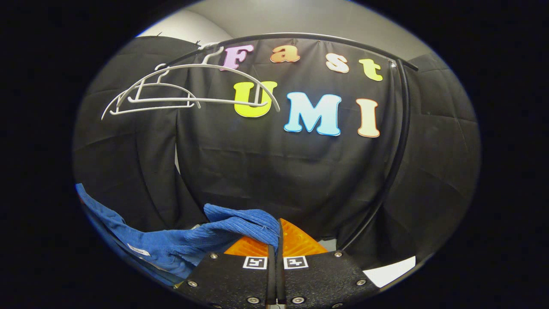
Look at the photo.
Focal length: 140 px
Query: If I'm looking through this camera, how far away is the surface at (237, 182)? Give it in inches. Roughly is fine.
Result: 37 in from the camera.
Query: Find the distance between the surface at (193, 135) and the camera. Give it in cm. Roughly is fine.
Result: Looks like 96 cm.
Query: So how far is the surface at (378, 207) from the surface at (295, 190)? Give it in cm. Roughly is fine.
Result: Close to 67 cm.
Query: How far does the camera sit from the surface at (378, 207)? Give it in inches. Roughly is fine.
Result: 29 in.
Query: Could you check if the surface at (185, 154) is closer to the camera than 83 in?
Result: yes
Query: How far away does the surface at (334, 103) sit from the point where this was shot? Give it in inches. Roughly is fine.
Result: 30 in or so.
